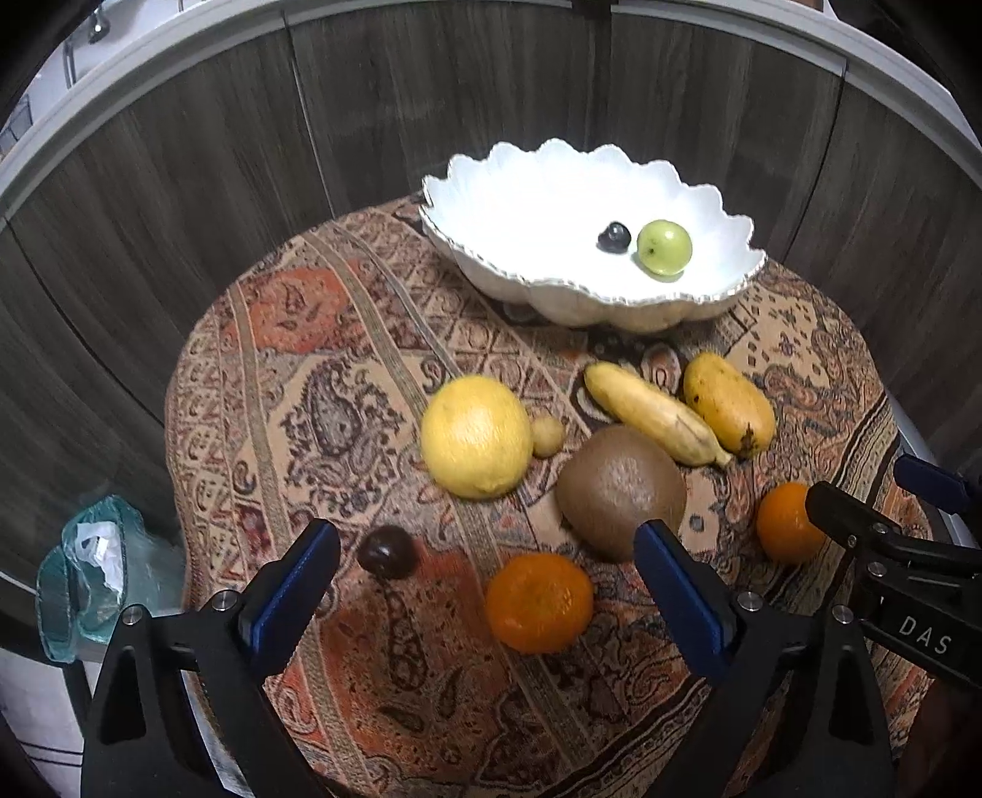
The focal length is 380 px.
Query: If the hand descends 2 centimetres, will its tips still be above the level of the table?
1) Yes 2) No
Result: 1
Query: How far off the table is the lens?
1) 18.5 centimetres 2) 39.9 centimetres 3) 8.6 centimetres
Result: 1
